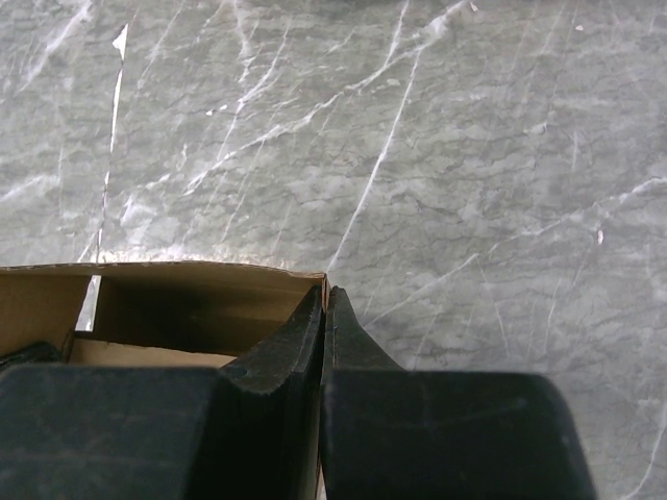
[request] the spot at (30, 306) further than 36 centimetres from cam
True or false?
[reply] false
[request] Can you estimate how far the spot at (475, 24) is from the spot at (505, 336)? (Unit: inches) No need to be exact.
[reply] ~9 inches
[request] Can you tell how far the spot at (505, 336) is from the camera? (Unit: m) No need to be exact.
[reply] ~0.26 metres
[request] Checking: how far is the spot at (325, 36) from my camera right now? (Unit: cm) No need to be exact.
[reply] ~30 centimetres
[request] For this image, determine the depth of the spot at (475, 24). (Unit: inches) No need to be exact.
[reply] ~12 inches
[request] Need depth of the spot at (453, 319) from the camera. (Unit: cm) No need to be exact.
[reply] ~26 centimetres
